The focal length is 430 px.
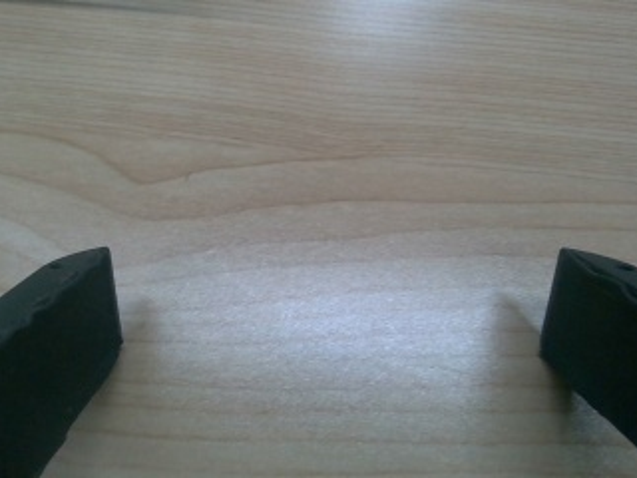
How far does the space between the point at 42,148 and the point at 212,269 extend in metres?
0.063

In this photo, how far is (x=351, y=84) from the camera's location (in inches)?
5.24

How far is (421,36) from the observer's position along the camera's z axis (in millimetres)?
144

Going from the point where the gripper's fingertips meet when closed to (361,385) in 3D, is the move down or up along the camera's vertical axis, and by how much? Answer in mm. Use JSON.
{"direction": "down", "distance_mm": 23}

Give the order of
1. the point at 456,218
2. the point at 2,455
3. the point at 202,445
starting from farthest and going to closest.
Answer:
the point at 456,218, the point at 202,445, the point at 2,455

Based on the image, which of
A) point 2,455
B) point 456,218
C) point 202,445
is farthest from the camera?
point 456,218

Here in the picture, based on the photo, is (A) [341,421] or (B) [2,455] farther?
(A) [341,421]

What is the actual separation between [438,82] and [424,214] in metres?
0.048

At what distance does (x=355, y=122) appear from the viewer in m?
0.127

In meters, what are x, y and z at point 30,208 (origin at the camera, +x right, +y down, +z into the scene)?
(-0.075, -0.008, 0.108)

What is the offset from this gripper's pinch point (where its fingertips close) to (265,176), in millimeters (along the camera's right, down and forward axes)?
(-16, -26, 4)

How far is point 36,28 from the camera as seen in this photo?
0.137 m

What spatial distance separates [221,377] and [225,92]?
0.083 meters

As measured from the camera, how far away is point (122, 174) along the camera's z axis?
11.4 cm

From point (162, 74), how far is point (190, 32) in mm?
20

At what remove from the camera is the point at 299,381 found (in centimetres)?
9.4

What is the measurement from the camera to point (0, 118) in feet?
0.394

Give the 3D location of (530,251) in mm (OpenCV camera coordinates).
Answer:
(53, 3, 112)

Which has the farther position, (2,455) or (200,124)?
(200,124)

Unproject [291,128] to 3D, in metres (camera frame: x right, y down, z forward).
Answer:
(-0.008, -0.032, 0.124)

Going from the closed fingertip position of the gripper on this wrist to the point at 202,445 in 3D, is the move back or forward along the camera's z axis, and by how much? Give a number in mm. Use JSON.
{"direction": "back", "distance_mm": 25}

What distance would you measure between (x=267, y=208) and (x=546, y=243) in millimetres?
72

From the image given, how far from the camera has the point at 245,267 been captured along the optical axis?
105 millimetres

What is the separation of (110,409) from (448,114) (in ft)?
0.386

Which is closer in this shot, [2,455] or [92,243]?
[2,455]

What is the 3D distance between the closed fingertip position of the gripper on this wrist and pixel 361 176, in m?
0.028

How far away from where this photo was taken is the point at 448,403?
0.310 ft
